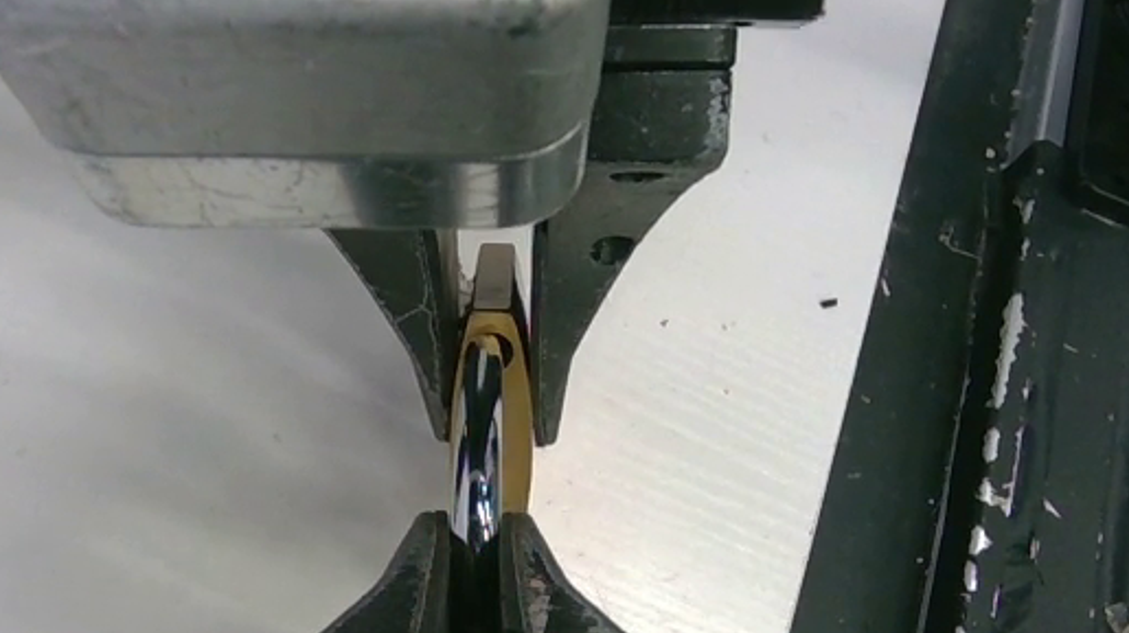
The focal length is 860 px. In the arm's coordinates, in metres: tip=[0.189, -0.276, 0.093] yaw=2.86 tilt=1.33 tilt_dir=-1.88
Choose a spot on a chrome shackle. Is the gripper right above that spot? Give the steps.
Chrome shackle: at (476, 478)
Where the gripper would land: (475, 529)
Offset right in the image ~ -0.001 m
Offset up in the image ~ 0.004 m
Image right, in the arm's axes = (cos(yaw), sin(yaw)) = (cos(2.86), sin(2.86)) = (-0.961, 0.278)
Image up, in the arm's axes = (-sin(yaw), cos(yaw)) = (-0.278, -0.961)
Move = offset right * image right + offset up * image up = -0.001 * (-0.961, 0.278) + 0.004 * (-0.278, -0.961) = (0.000, -0.004) m
New position = tip + move = (0.189, -0.276) + (0.000, -0.004) = (0.189, -0.280) m
Length of the move = sqrt(0.000**2 + (-0.004)**2) = 0.004 m
Lined up (within 0.02 m)? 0.004 < 0.02, so yes
